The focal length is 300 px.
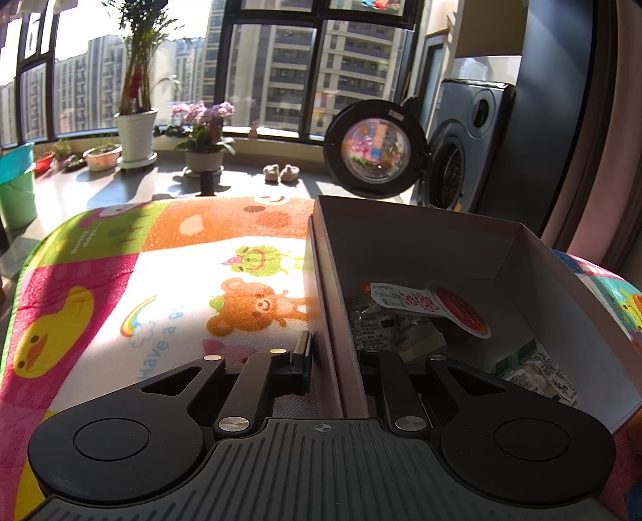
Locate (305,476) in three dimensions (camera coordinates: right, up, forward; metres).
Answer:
(-0.003, -0.038, 0.045)

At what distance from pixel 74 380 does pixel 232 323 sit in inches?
5.29

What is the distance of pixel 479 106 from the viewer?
32.95 inches

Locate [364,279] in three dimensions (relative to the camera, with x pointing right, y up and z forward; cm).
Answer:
(3.4, -1.0, 23.4)

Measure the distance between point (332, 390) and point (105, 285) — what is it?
0.275 m

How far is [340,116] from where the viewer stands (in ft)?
4.191

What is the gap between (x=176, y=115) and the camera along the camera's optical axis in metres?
1.591

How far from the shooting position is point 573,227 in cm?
50.9

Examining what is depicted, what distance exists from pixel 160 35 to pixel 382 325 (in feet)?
7.757

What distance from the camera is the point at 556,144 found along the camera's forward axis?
51.7cm

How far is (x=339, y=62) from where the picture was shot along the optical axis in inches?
71.95

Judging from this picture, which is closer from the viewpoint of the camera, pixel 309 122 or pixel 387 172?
pixel 387 172

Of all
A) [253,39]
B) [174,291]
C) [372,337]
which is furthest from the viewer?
[253,39]

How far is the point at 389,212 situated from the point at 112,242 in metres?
0.308

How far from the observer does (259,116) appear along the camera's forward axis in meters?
2.079

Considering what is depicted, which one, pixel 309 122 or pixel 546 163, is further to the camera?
pixel 309 122

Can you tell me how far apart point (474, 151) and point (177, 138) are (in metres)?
1.995

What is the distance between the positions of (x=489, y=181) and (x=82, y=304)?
1048mm

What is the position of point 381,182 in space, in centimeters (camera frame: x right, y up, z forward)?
(29.7, 41.4, 141.2)

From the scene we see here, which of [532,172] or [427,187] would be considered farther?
[427,187]

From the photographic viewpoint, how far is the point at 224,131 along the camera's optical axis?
6.649ft

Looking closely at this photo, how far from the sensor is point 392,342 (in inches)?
6.89

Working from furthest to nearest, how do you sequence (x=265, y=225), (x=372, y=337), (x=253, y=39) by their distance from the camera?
(x=253, y=39)
(x=265, y=225)
(x=372, y=337)
